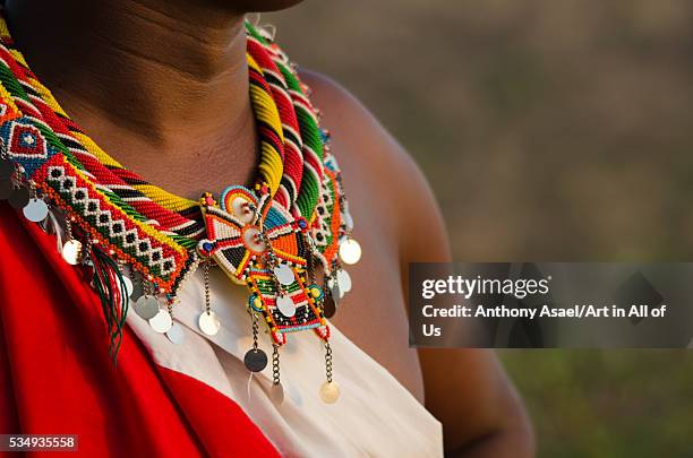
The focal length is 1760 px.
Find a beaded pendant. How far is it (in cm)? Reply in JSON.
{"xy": [265, 259], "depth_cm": 98.7}
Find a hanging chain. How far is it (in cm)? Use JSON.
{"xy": [207, 285], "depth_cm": 97.0}
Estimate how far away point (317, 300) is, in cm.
100.4
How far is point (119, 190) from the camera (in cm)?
95.1
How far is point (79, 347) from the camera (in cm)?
93.5
